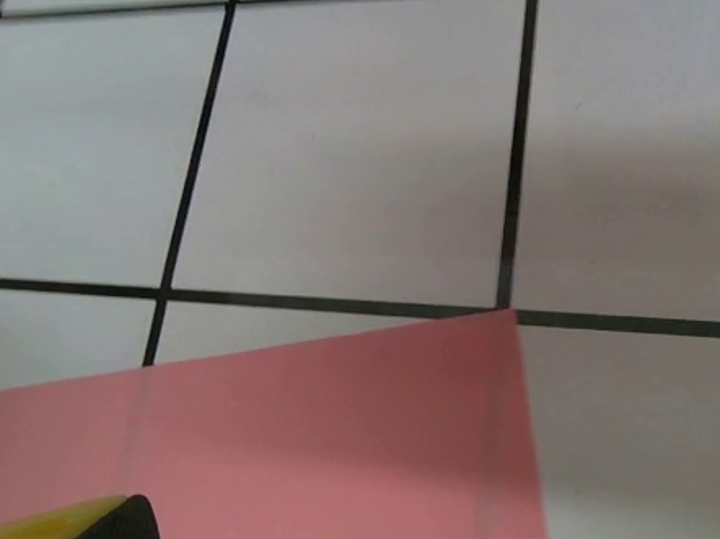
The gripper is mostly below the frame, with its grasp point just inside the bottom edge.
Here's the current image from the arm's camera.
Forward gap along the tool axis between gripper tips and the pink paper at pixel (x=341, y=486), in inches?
The pink paper at pixel (x=341, y=486): 2.1 in.
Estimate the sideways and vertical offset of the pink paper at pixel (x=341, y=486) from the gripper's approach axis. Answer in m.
Move the gripper 0.030 m left and 0.043 m down.
